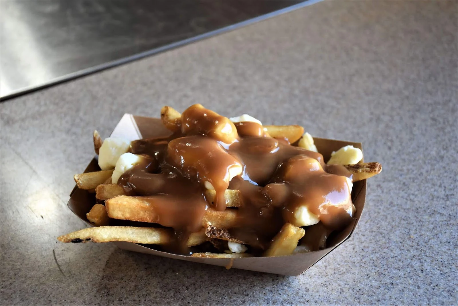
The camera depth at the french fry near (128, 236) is 0.30 m.
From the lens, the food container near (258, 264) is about 0.31 m away.
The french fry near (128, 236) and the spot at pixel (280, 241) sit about 0.08 m from each other.
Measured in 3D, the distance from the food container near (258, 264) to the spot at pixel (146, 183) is 0.08 m.
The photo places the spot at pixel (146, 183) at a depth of 0.31 m.
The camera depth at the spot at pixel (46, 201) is 0.38 m.
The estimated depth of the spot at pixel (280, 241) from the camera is 0.30 m.
